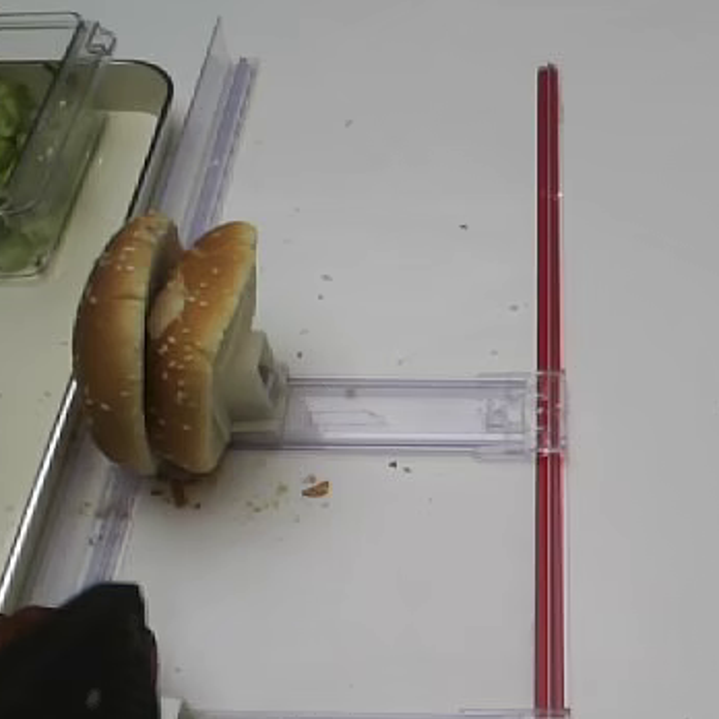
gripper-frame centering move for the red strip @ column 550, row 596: Right: 2 cm, down: 13 cm
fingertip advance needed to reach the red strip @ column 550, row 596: 21 cm
